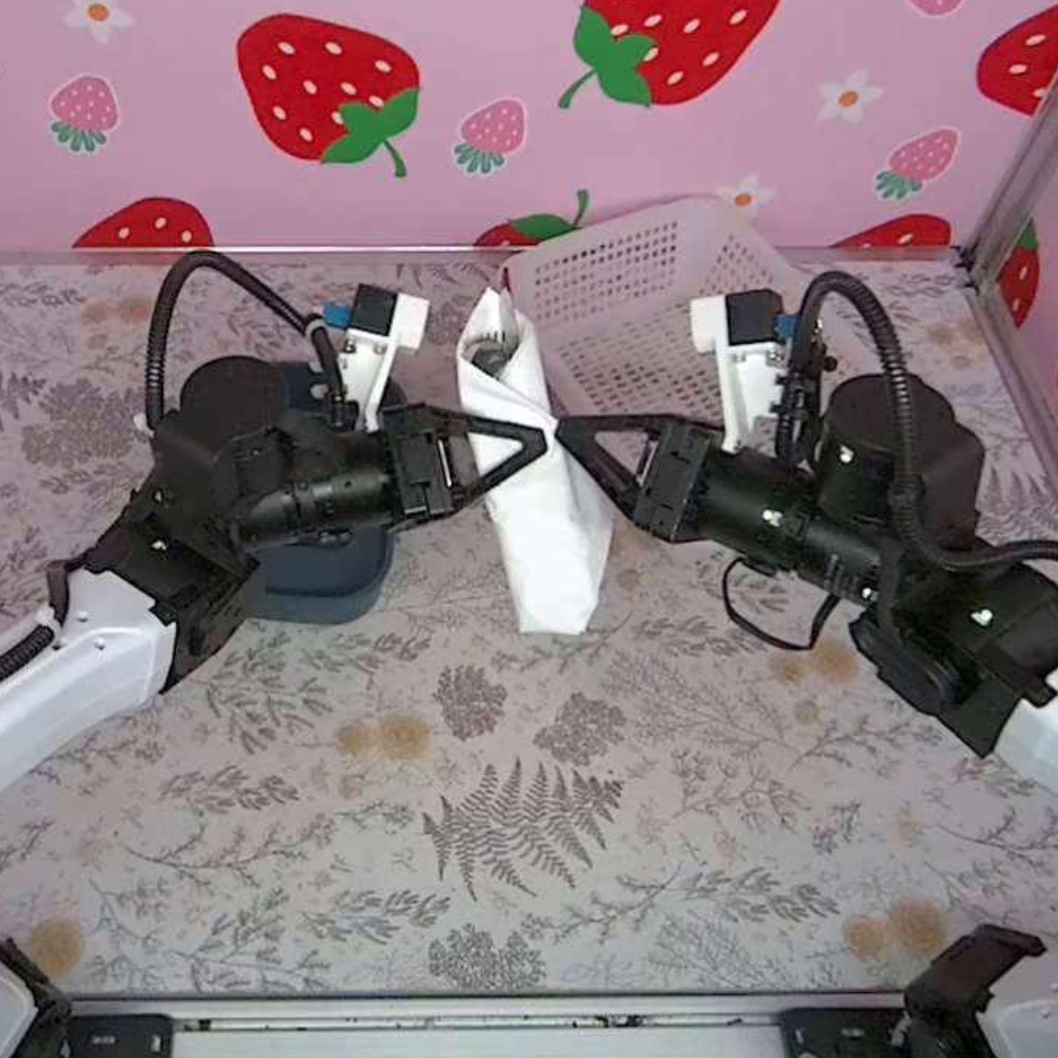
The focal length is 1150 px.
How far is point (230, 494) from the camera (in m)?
0.610
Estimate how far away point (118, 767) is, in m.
0.893
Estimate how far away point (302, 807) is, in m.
0.874
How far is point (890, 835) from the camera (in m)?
0.856
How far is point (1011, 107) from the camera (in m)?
1.138
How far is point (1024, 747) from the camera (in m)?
0.517
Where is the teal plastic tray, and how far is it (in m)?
(334, 584), 0.914 m
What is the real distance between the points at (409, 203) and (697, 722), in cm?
60.1
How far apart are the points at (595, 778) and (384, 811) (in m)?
0.165
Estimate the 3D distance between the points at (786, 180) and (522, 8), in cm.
36.2
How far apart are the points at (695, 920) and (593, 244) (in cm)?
60.0
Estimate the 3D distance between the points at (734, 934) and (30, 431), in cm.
73.8
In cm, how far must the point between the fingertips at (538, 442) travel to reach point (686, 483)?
11.2
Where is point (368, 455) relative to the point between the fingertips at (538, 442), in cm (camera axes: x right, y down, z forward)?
-10.4, 0.4, -4.2
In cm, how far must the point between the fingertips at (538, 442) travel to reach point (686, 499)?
11.3
